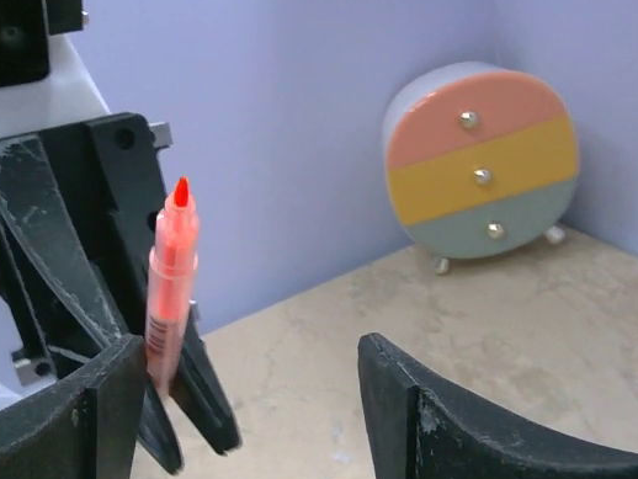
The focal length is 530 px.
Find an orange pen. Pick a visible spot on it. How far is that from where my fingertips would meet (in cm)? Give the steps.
Where the fingertips would meet: pixel (251, 343), depth ≈ 15.0 cm
Orange pen: pixel (173, 254), depth ≈ 11.7 cm
Forward = object depth - fingertip depth = 11.7 - 15.0 = -3.3 cm
Right of the fingertips ≈ -1.7 cm
Down from the fingertips ≈ -2.3 cm
Distance = √(forward² + right² + down²) = √((-3.3)² + (-1.7)² + (-2.3)²) = 4.4 cm
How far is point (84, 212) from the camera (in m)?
0.199
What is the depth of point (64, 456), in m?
0.084
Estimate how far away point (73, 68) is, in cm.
19.6
